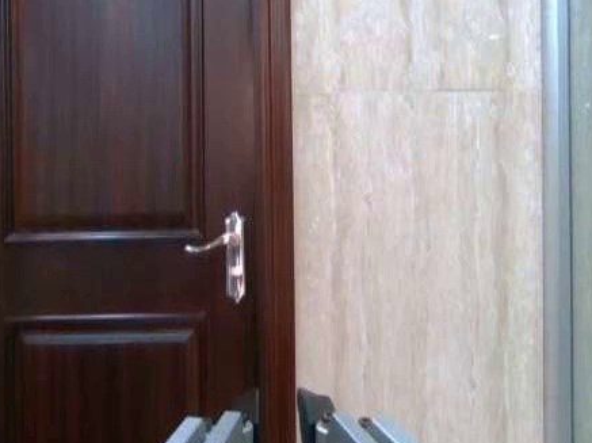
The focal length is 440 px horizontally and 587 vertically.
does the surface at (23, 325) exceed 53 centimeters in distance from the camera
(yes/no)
yes
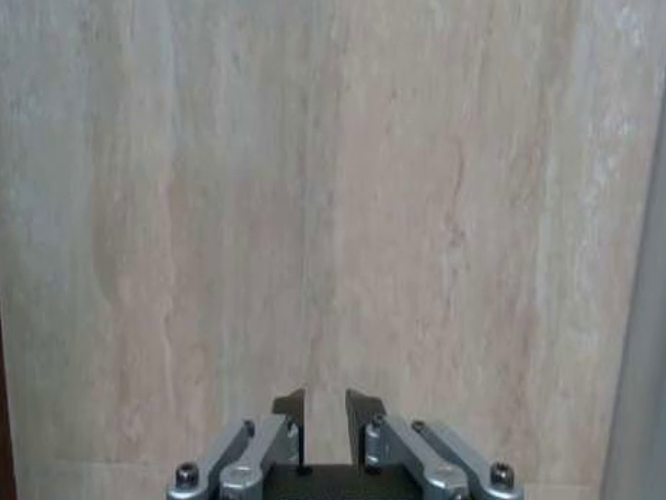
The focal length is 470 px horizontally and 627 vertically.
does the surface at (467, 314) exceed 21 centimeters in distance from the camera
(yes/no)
yes
